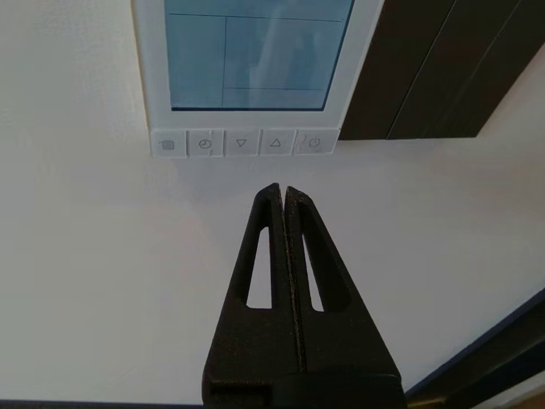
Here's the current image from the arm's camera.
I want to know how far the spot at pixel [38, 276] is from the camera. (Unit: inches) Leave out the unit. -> 8.8
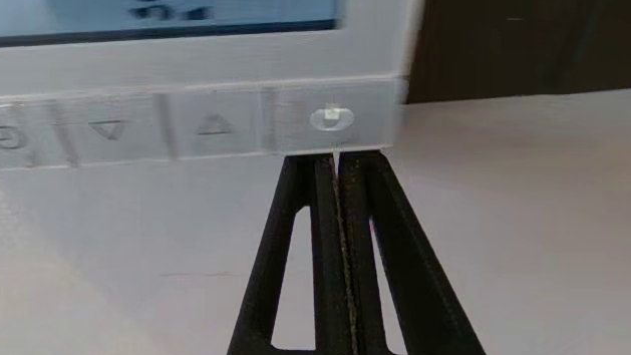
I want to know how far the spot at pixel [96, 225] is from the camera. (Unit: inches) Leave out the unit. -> 5.5
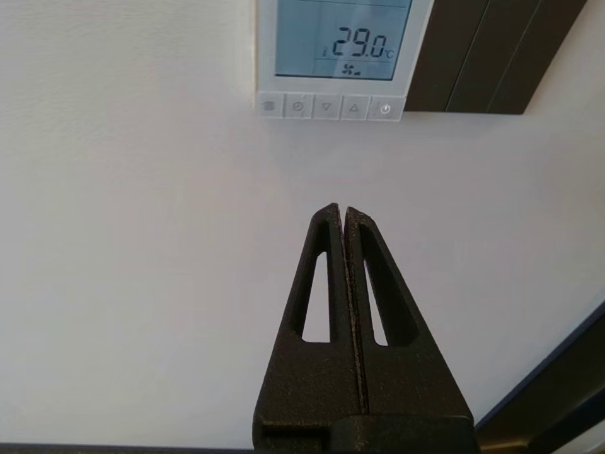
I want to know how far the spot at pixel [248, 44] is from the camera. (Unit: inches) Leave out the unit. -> 8.4
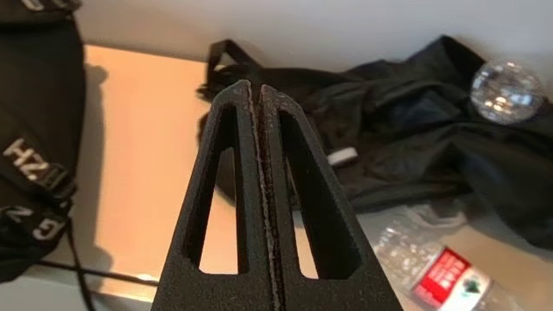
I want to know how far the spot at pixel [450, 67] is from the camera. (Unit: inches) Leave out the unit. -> 27.4
